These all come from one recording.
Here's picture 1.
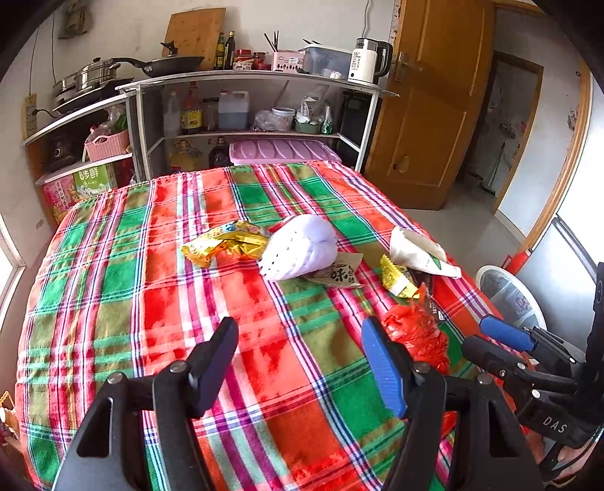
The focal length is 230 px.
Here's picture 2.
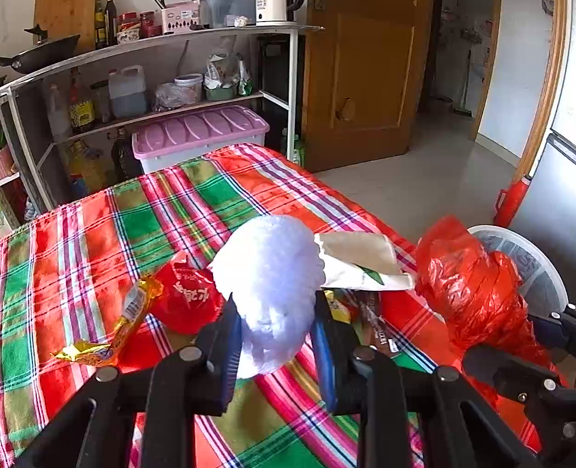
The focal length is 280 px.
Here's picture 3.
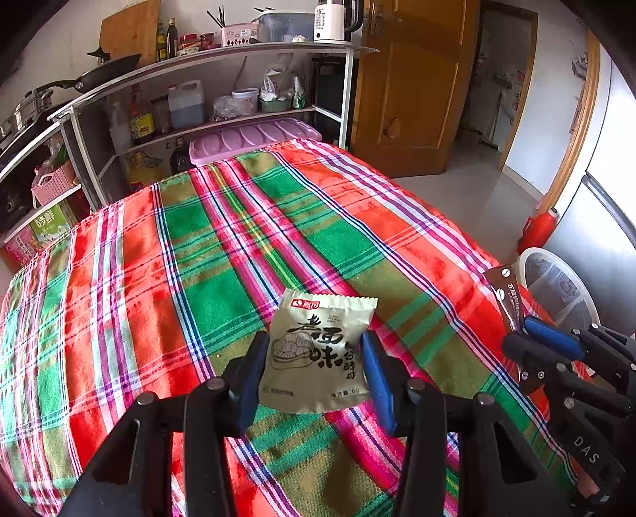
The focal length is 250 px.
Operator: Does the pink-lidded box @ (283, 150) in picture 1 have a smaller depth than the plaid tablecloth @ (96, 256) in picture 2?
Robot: no
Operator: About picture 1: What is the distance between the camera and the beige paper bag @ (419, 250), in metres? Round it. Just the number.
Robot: 0.22
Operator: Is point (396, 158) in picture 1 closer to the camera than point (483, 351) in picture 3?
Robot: no
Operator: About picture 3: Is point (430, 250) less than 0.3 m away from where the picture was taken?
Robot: yes
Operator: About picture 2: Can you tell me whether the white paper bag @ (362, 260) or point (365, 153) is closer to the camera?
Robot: white paper bag @ (362, 260)
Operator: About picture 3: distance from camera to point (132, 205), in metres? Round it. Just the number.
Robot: 0.22
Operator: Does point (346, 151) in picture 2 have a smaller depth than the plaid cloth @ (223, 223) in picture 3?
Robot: no
